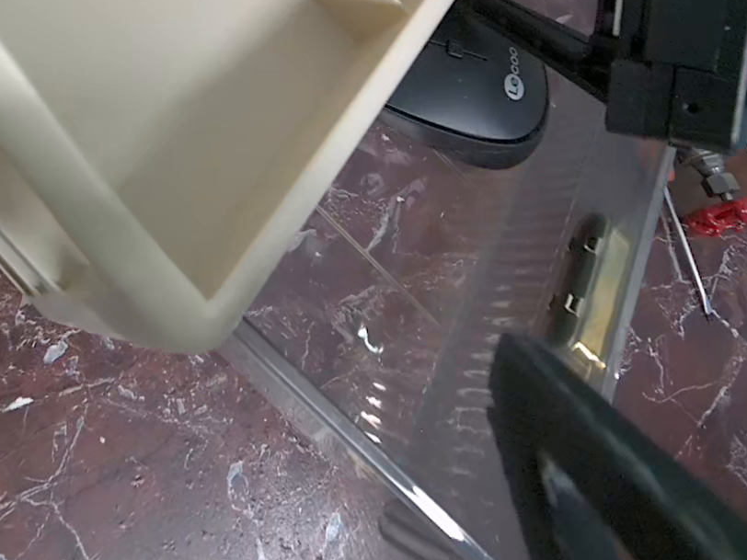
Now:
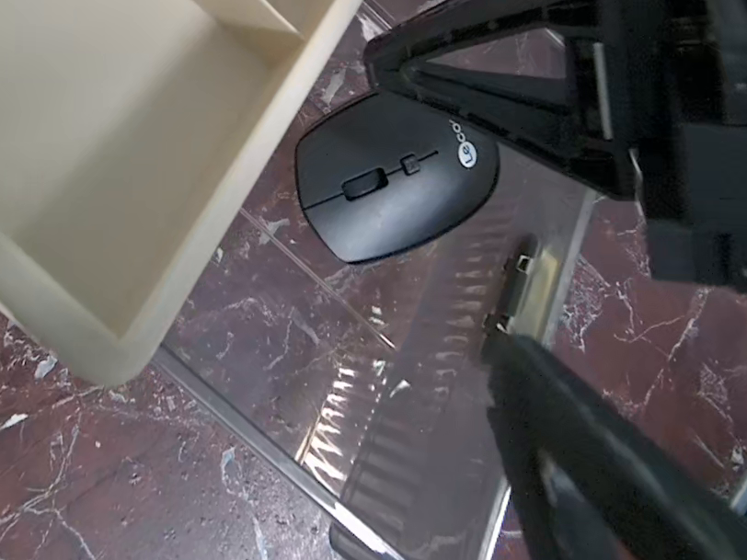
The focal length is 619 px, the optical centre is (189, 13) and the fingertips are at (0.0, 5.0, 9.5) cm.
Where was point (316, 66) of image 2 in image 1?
[416, 44]
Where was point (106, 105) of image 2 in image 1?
[194, 57]
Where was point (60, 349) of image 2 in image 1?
[134, 311]
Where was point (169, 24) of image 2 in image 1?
out of view
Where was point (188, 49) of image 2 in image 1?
[276, 16]
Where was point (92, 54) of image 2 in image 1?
out of view
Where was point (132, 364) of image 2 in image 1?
[216, 330]
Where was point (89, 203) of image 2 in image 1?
[167, 160]
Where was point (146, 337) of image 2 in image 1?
[237, 304]
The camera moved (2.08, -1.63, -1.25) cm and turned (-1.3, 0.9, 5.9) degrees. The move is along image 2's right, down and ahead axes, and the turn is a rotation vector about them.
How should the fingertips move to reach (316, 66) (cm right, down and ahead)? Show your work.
Match in image 1: (416, 44)
Lens distortion: small
Corrected for the turn = (416, 44) rotated by (1.3, -0.9, -5.9) degrees = (406, 7)
Shift in x = 406 − 316 = 90 px
Pixels from centre = 406 − 189 = 217 px
Depth = (focal length × move right − pixels from centre × move ahead) ÷ shift = (619 × 2.08 − 217 × (-1.25)) ÷ 90 = (1287.52 − (-271.25)) ÷ 90 = 1558.77 ÷ 90 = 17.3 cm
Right of the camera = (x − centre x) × depth ÷ focal length = (316 − 189) × 17.3 ÷ 619 = 3.5 cm
Down from the camera = (y − centre y) × depth ÷ focal length = (66 − 13) × 17.3 ÷ 619 = 1.5 cm
Offset = (right, down, depth) − fingertips = (3.5, 1.5, 17.3) − (0.0, 5.0, 9.5) = (3.5, -3.5, 7.8) cm
Would the fingertips close on that exact spot? no
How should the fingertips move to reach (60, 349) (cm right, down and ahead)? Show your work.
Match in image 1: (134, 311)
Lens distortion: small
Corrected for the turn = (134, 311) rotated by (1.3, -0.9, -5.9) degrees = (155, 299)
Shift in x = 155 − 60 = 95 px
Pixels from centre = 155 − 189 = -34 px
Depth = (focal length × move right − pixels from centre × move ahead) ÷ shift = (619 × 2.08 − (-34) × (-1.25)) ÷ 95 = (1287.52 − 42.5) ÷ 95 = 1245.02 ÷ 95 = 13.1 cm
Right of the camera ≈ -2.8 cm
Down from the camera ≈ 6.6 cm
Offset = (right, down, depth) − fingertips = (-2.8, 6.6, 13.1) − (0.0, 5.0, 9.5) = (-2.8, 1.6, 3.6) cm
Would the fingertips close on that exact spot? no
